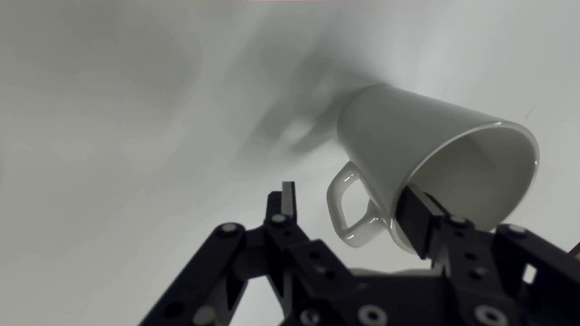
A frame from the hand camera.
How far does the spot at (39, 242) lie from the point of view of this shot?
approx. 23.3 centimetres
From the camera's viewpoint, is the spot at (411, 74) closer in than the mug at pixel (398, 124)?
no
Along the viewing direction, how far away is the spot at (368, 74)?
approx. 23.7 centimetres
